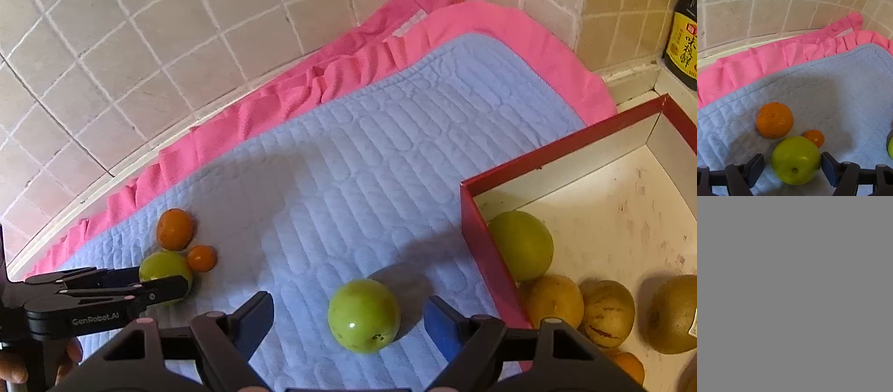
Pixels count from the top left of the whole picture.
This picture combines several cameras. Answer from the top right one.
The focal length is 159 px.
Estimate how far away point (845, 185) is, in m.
0.071
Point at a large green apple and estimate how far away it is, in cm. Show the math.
Location: (795, 160)
Endpoints: (774, 149), (816, 172)
Size in pixels = √((816 − 774)² + (172 − 149)²) = 48 px
Real size ≈ 4.4 cm
Depth = focal length × real size / size in pixels = 159 × 4.4 / 48 = 14.6 cm
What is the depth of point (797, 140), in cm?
14.5
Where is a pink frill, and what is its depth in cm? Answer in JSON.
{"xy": [741, 71], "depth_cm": 20.9}
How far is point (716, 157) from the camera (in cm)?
15.0
